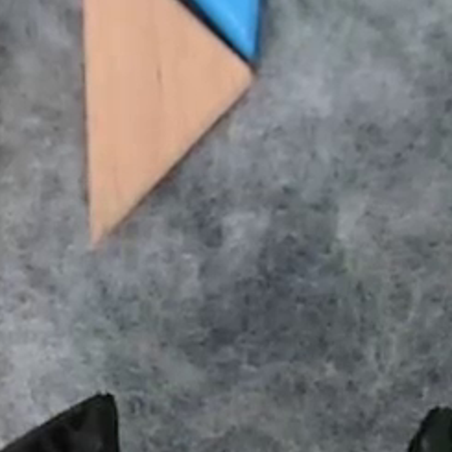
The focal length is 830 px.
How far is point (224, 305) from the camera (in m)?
0.13
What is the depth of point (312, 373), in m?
0.14
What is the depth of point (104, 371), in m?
0.13
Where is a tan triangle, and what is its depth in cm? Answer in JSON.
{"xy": [163, 78], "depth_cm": 12.1}
